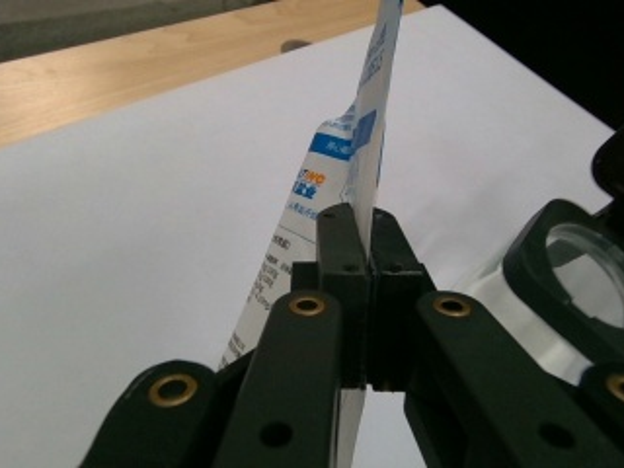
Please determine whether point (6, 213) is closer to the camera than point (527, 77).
yes
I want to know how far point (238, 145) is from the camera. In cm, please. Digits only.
29.3
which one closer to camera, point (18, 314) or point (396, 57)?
point (18, 314)
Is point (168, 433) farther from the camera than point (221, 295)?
no
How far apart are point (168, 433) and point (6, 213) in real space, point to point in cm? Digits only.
22.0
